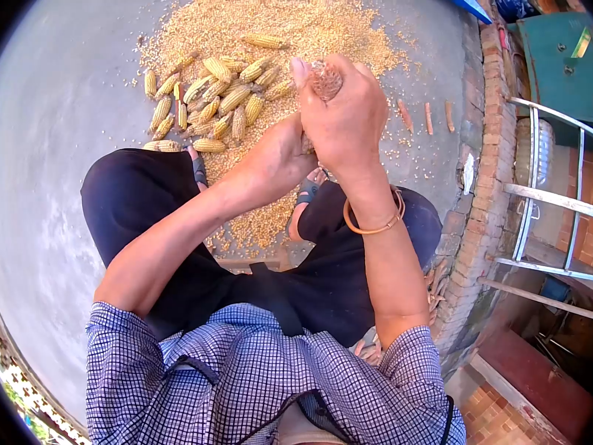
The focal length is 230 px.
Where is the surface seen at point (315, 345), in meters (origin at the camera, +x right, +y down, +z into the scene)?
(0.024, 0.161, 0.269)

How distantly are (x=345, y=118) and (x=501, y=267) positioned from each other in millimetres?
1417

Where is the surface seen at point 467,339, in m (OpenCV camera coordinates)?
(1.176, 0.822, 1.097)

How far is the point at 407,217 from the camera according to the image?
0.970 feet

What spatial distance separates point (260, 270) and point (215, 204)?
0.809ft

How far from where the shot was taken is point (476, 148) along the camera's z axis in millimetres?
837

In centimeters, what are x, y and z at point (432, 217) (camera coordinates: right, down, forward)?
(19.5, -0.6, 28.7)

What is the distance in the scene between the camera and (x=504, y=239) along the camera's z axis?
0.869 m

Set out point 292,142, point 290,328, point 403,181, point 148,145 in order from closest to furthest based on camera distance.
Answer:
1. point 292,142
2. point 290,328
3. point 148,145
4. point 403,181

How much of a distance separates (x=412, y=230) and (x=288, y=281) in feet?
0.756

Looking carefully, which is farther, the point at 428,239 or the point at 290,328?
the point at 290,328

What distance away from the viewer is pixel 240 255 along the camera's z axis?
0.758 m

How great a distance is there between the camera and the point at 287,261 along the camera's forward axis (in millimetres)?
674

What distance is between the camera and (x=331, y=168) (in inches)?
8.06

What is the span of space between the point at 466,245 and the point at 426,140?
0.575 metres

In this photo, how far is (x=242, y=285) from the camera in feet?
1.283

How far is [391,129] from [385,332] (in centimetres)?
70.3

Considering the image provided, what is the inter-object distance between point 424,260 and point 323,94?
0.879 feet

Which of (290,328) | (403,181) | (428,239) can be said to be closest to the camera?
(428,239)

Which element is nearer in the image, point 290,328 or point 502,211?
point 290,328

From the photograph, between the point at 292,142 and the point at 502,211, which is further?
the point at 502,211

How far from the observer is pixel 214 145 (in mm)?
611

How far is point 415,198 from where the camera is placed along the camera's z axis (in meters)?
0.304
